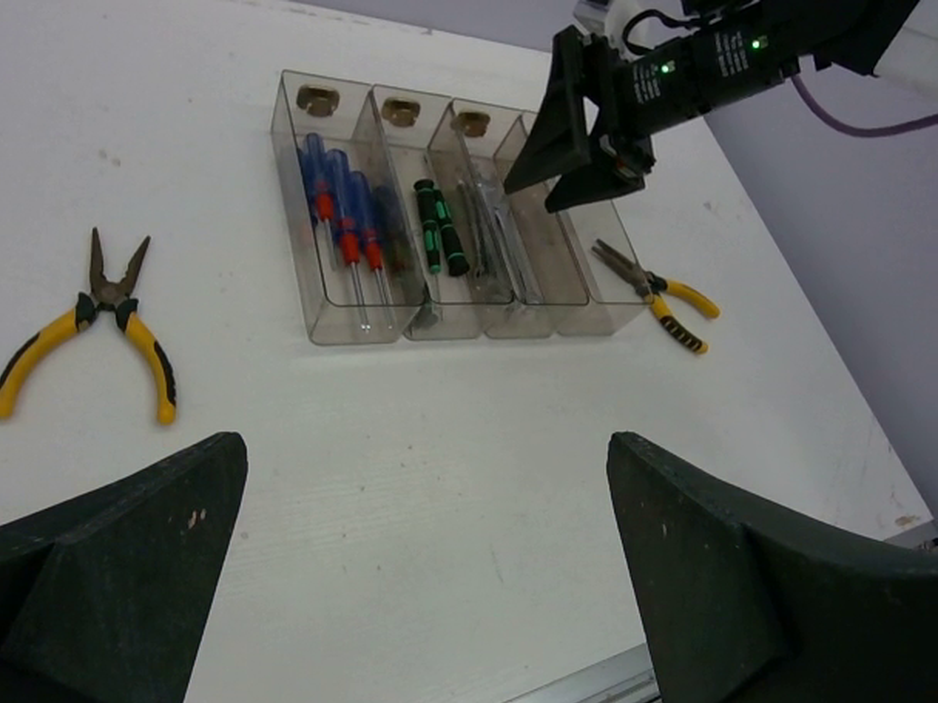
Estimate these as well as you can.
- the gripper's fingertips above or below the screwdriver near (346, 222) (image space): below
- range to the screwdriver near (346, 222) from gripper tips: 38.7 centimetres
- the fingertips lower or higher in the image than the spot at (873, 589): higher
